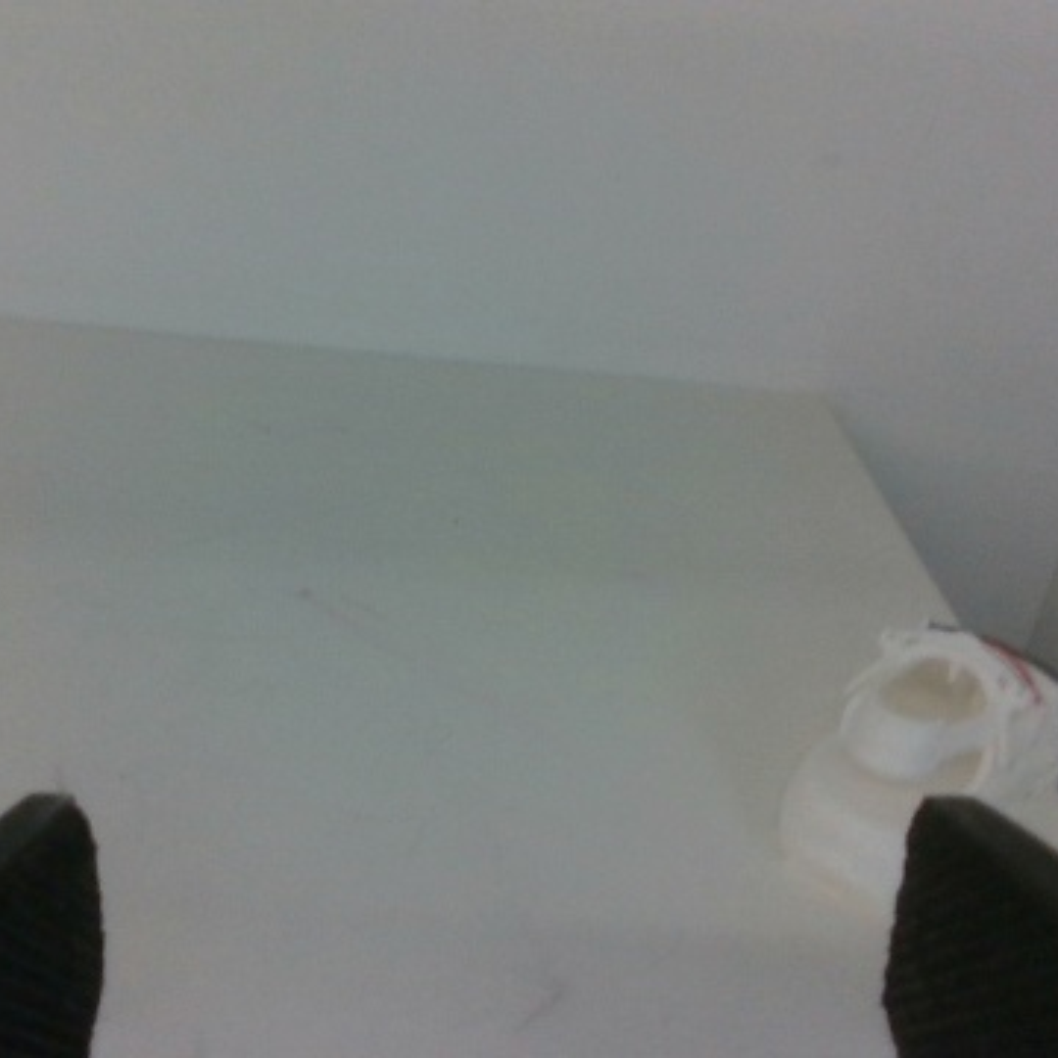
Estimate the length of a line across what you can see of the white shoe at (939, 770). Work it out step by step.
Actual size ~ 7.9 cm
Opposite edges: (863, 900), (1011, 649)
Size in pixels = sqrt((1011 - 863)**2 + (900 - 649)**2) = 291 px
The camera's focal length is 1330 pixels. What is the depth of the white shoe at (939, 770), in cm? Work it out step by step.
Depth = focal length * actual size / size in pixels = 1330 * 7.9 / 291 = 36.1 cm
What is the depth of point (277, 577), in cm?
47.1
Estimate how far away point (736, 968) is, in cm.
32.8
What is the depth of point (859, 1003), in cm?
32.1
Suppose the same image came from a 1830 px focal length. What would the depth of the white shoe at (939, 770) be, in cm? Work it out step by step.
Depth = focal length * actual size / size in pixels = 1830 * 7.9 / 291 = 49.7 cm
